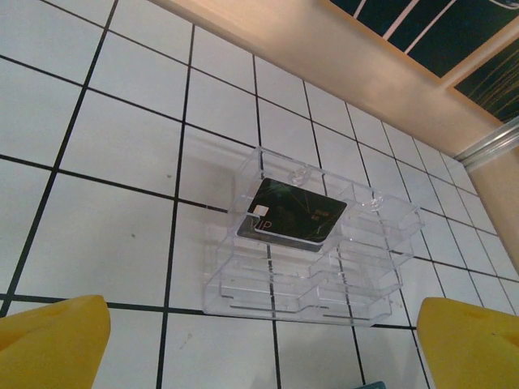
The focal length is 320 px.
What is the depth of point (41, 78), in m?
0.285
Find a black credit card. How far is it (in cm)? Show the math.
Position in the image: (292, 218)
Opposite edges: (283, 245), (301, 189)
Span in the image = sqrt((301 - 283)^2 + (245 - 189)^2) = 59 px
Physical span: about 5.1 cm
Depth = focal length * physical span / span in the image = 320 * 5.1 / 59 = 27.7 cm
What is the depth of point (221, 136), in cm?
37.3
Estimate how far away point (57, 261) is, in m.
0.222
